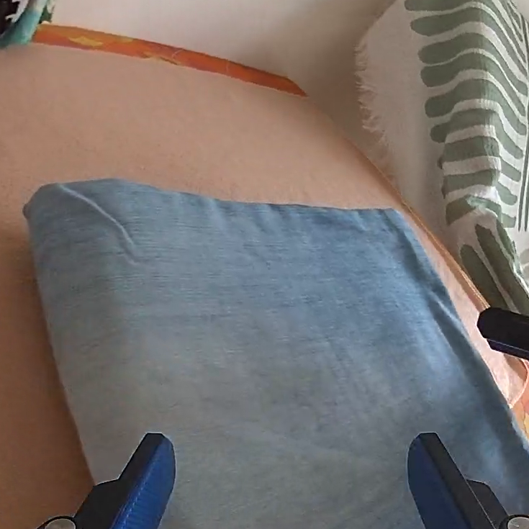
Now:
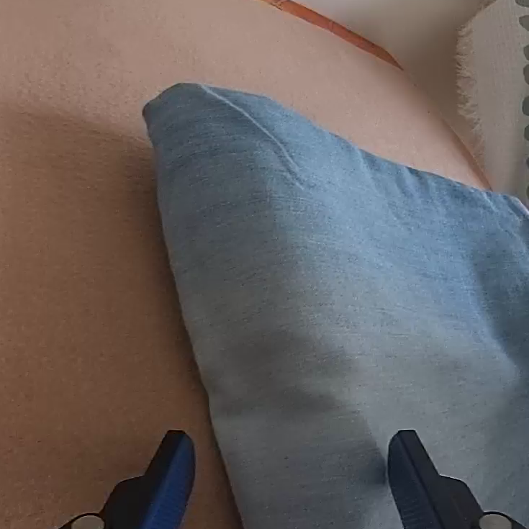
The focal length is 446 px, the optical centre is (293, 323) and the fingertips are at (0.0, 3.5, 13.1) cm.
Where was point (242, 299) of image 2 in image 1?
[87, 368]
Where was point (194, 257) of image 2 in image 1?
[56, 334]
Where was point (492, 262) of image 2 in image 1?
[365, 277]
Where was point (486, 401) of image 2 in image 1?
[340, 420]
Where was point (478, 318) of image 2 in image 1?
[349, 332]
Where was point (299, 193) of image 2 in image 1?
[132, 270]
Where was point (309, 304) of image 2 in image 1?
[134, 367]
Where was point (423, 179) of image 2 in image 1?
[285, 212]
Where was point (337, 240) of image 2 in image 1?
[164, 305]
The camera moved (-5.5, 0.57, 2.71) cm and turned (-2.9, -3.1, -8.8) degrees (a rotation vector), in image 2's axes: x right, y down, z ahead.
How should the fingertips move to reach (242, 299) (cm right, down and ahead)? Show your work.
Same point in image 1: (87, 368)
Lens distortion: too large to triangulate
Estimated depth ≈ 13.2 cm
Right of the camera = (x - centre x) * depth / focal length = (242 - 293) * 13.2 / 446 = -1.5 cm
Down from the camera = (y - centre y) * depth / focal length = (299 - 323) * 13.2 / 446 = -0.7 cm
Offset = (right, down, depth) - fingertips = (-1.5, -0.7, 13.2) - (0.0, 3.5, 13.1) = (-1.5, -4.2, 0.1) cm
Between the fingers? no
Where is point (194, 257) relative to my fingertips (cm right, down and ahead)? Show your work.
Same point in image 1: (56, 334)
Lens distortion: too large to triangulate
Estimated depth ≈ 14.1 cm
Right of the camera = (x - centre x) * depth / focal length = (194 - 293) * 14.1 / 446 = -3.1 cm
Down from the camera = (y - centre y) * depth / focal length = (257 - 323) * 14.1 / 446 = -2.1 cm
Offset = (right, down, depth) - fingertips = (-3.1, -2.1, 14.1) - (0.0, 3.5, 13.1) = (-3.1, -5.6, 1.0) cm
Between the fingers? no
